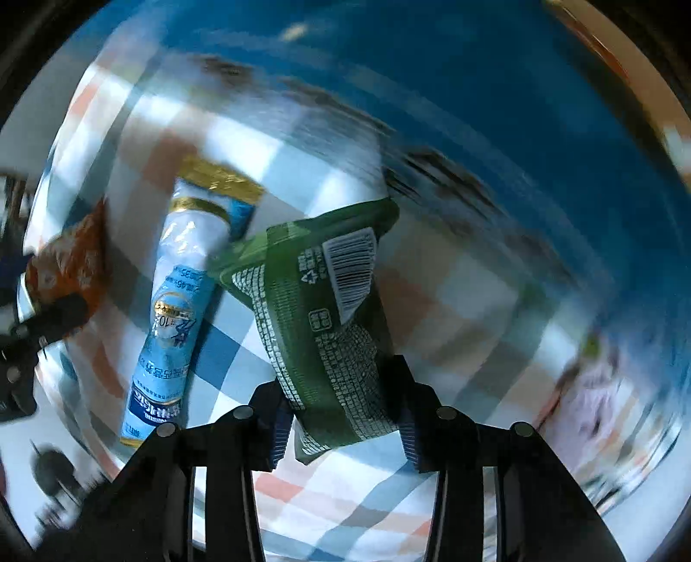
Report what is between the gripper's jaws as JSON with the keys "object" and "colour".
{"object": "packet", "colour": "green"}
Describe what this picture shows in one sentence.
A black two-jawed gripper holds a green packet with a barcode over a checked cloth, with a long blue and white wrapper and an orange packet to the left and a blurry blue surface above.
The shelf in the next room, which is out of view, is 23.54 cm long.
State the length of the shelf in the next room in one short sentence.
The shelf in the next room is 23.54 cm long.
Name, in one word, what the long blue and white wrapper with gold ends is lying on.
Cloth
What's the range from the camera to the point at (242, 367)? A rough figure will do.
The depth is 125 mm.
